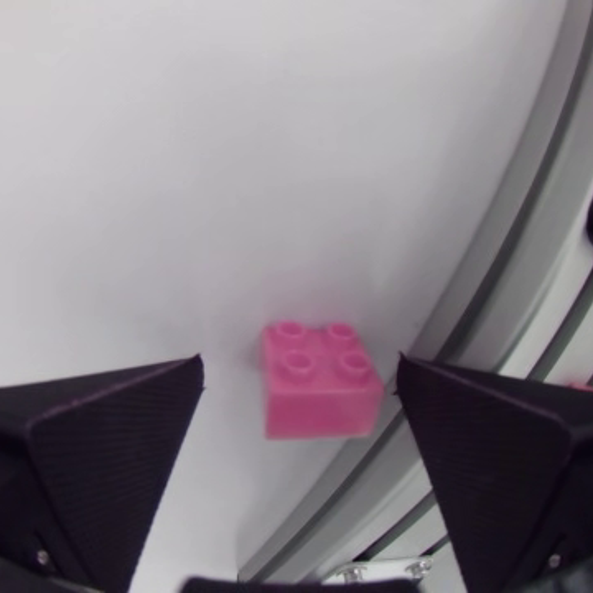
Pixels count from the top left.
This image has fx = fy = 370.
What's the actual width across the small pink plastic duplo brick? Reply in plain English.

0.031m or so.

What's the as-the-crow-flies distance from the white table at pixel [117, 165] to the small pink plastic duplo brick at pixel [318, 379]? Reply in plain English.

They're about 0.081m apart.

